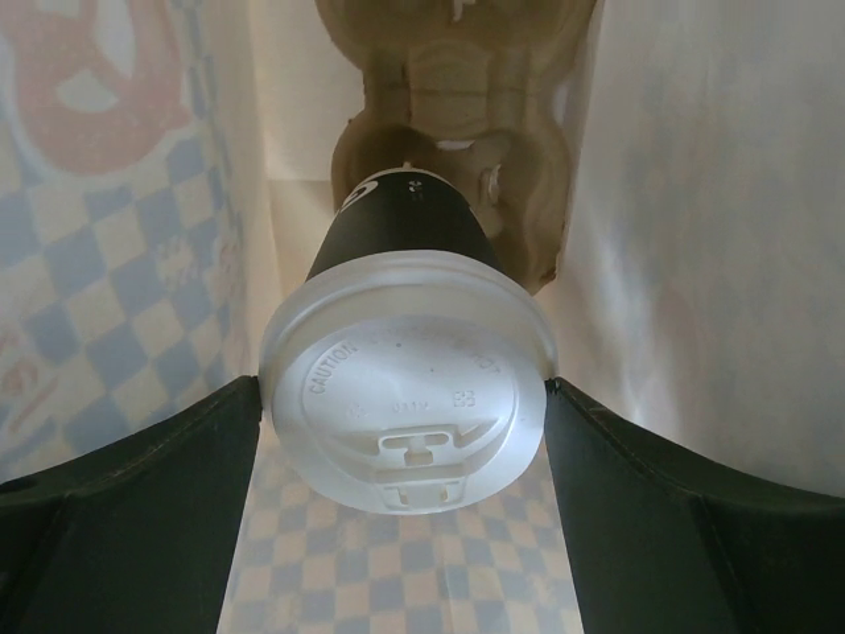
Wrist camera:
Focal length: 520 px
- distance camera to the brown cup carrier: 21.9cm
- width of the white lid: 7.4cm
